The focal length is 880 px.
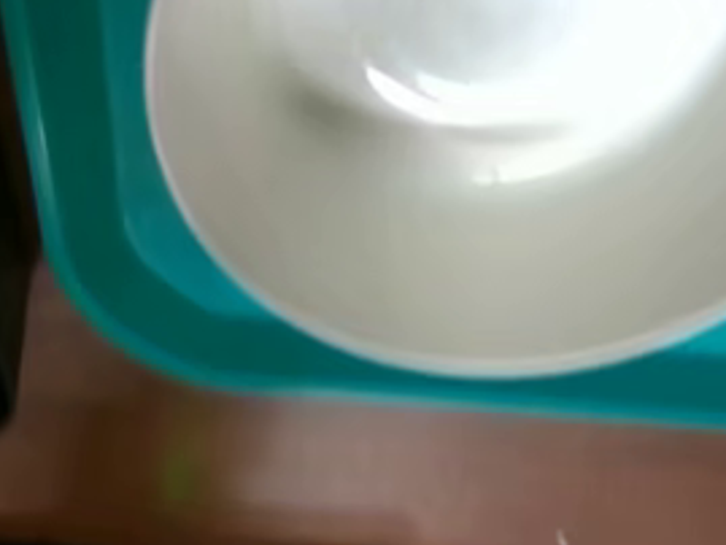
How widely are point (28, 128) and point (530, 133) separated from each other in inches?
4.16

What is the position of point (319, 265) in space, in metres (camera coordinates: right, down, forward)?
(-0.009, -0.001, 0.175)

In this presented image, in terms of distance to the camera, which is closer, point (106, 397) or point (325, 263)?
point (325, 263)

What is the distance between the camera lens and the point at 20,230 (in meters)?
0.21

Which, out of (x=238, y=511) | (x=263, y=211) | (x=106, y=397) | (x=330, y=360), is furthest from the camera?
(x=238, y=511)

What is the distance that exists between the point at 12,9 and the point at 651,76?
0.412 ft

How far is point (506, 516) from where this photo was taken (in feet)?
1.01

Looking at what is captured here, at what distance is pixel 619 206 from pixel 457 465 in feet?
0.43

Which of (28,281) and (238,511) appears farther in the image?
(238,511)

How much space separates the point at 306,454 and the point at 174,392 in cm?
5.0

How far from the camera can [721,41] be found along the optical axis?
0.17 meters

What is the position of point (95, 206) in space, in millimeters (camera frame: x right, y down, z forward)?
(-64, -16, 205)

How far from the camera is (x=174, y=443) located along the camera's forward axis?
28.3cm

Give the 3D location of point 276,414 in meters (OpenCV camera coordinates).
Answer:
(-0.028, 0.044, 0.272)

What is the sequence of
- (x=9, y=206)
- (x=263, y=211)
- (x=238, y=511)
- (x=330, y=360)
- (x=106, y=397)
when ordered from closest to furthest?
(x=263, y=211), (x=9, y=206), (x=330, y=360), (x=106, y=397), (x=238, y=511)

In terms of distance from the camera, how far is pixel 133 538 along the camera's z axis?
32.5 cm

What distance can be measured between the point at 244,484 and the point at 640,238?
0.17 metres

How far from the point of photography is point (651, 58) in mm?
180

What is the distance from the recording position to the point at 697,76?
0.18 meters

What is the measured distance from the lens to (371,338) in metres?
0.18

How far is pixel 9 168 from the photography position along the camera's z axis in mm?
204
